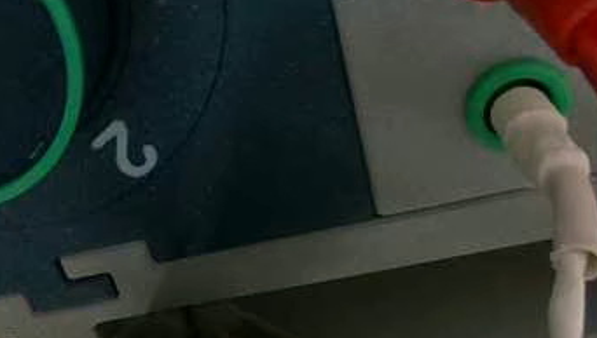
What's the camera depth reading for the spot at pixel (418,56)? Round it.
11 cm
distance camera the spot at pixel (309,324)
Round it.
15 cm
What's the range from the camera to the spot at pixel (150,87)? Round it.
11 cm
